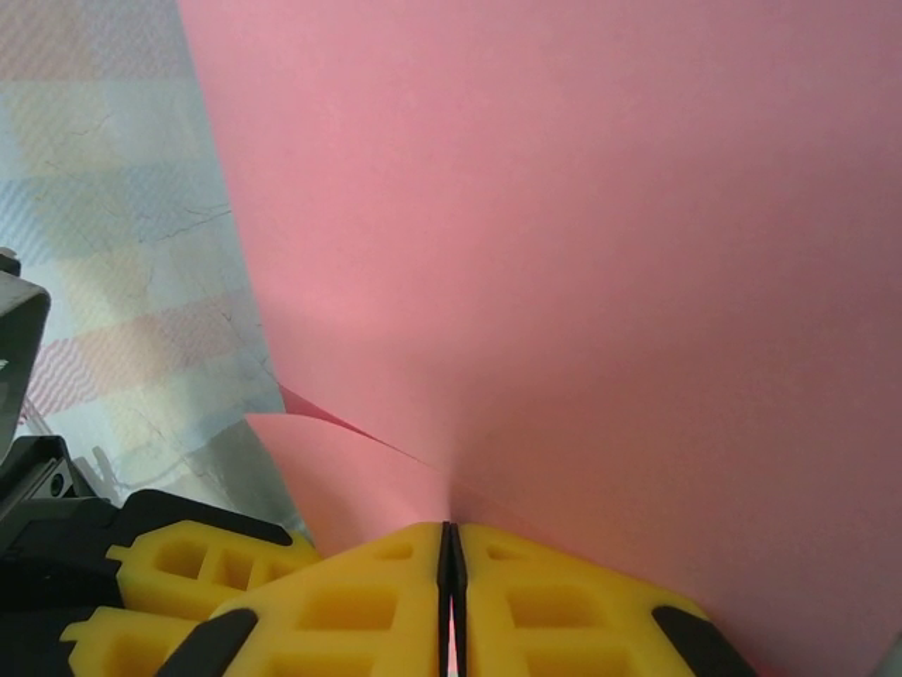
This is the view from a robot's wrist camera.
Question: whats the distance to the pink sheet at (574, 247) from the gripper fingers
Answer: Around 5.7 centimeters to the pink sheet at (574, 247).

